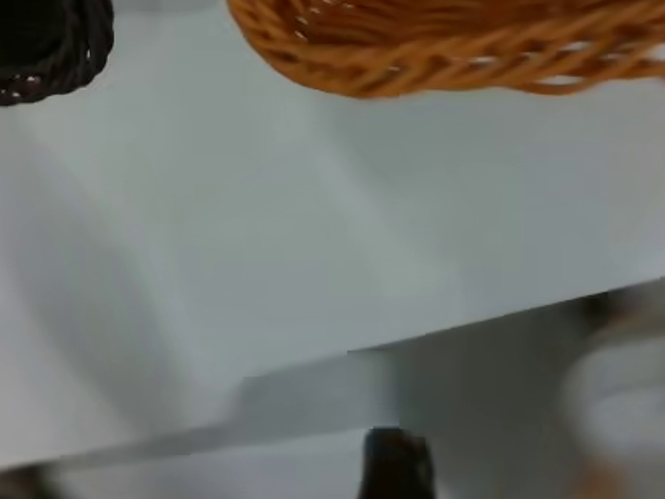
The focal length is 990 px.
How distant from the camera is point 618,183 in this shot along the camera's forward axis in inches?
15.43

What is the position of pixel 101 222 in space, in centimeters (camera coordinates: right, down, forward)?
(-14.2, -1.7, 60.4)

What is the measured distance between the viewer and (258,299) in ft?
1.849

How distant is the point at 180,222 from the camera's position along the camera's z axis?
561mm

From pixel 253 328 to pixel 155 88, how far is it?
0.157 m

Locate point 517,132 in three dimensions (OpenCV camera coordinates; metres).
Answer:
(0.075, -0.047, 0.404)

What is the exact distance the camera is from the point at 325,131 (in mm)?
461

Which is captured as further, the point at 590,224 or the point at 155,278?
the point at 155,278

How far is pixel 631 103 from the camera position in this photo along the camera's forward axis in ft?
1.215

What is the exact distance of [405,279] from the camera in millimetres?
489

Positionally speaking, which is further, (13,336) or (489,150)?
(13,336)

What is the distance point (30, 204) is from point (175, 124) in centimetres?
17.2

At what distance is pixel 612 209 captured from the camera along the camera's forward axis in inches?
15.79

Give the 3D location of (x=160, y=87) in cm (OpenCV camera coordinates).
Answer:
(-8.8, -8.3, 50.3)

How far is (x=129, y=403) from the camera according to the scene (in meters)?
0.720

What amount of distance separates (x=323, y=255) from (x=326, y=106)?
0.300 ft

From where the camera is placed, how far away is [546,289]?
0.444 meters

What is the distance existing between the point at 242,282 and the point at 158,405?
7.08 inches

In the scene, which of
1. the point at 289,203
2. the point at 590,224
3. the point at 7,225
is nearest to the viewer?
the point at 590,224

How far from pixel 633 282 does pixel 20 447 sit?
0.632m

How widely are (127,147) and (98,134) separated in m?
0.021

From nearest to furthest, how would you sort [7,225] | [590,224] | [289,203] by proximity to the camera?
1. [590,224]
2. [289,203]
3. [7,225]

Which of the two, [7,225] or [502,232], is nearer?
[502,232]
